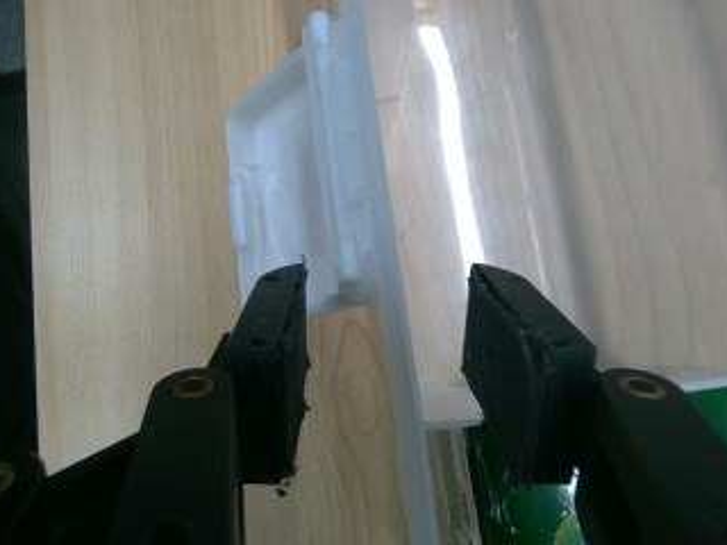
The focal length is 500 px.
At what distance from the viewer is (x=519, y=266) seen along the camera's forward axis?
19.9 cm

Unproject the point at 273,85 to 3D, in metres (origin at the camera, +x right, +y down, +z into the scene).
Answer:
(-0.026, -0.054, 0.141)

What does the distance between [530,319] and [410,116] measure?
149 mm

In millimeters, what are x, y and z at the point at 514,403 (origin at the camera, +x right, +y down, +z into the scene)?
(24, 21, 79)

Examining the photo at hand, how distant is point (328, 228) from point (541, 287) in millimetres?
122

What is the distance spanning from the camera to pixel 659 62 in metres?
0.212

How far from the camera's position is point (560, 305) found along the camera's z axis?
19.6 centimetres

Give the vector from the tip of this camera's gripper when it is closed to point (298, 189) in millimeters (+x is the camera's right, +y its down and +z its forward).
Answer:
(-23, -30, 24)

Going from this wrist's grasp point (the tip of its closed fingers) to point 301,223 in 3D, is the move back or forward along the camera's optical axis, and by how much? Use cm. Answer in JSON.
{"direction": "forward", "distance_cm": 2.2}

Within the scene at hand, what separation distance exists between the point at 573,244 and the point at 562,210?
0.015m

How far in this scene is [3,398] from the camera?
0.255 metres

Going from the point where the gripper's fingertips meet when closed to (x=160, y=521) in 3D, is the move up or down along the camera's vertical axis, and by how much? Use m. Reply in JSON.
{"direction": "down", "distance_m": 0.018}

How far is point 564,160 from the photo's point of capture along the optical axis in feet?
0.675

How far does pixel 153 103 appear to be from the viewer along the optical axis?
213mm

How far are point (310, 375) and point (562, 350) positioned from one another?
5.30 inches

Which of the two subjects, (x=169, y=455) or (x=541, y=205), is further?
(x=541, y=205)

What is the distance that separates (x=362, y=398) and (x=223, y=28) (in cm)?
17.2

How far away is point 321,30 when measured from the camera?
0.363 feet

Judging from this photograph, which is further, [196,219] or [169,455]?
[196,219]

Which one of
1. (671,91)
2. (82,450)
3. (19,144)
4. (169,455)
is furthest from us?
(19,144)

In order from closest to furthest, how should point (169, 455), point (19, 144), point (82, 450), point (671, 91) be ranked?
point (169, 455) → point (82, 450) → point (671, 91) → point (19, 144)

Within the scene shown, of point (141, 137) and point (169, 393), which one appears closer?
point (169, 393)

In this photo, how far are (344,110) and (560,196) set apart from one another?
128 mm

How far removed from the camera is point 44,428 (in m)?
0.191

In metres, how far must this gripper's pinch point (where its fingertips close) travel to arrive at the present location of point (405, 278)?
0.087

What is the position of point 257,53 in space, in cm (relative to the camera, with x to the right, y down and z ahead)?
(-4.7, -9.7, 21.6)

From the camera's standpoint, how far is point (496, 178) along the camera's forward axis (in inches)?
8.06
